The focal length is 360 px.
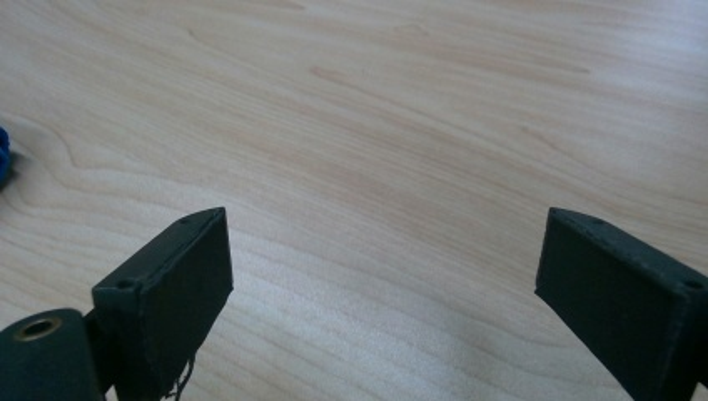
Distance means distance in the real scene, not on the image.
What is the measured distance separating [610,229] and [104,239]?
6.95 inches

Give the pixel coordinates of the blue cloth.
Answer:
[4, 166]

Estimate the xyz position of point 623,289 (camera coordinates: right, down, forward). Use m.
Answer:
(0.052, 0.017, 0.069)

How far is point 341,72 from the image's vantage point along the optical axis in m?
0.20

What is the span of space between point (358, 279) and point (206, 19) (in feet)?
0.67

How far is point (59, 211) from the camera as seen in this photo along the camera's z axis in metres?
0.16

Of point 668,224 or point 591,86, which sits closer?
point 668,224

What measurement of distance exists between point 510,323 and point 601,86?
0.471 feet

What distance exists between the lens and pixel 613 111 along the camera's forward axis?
0.594 feet

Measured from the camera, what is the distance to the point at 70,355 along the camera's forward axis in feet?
0.17

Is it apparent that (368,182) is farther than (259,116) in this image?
No

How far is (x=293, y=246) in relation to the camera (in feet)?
0.48

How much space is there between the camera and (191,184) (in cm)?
16.5

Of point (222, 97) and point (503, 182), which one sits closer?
point (503, 182)

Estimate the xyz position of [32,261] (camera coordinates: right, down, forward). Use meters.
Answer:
(-0.131, 0.025, 0.147)

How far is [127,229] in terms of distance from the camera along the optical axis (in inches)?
6.03

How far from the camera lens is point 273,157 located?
172mm

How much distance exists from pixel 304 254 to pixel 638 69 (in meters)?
0.21
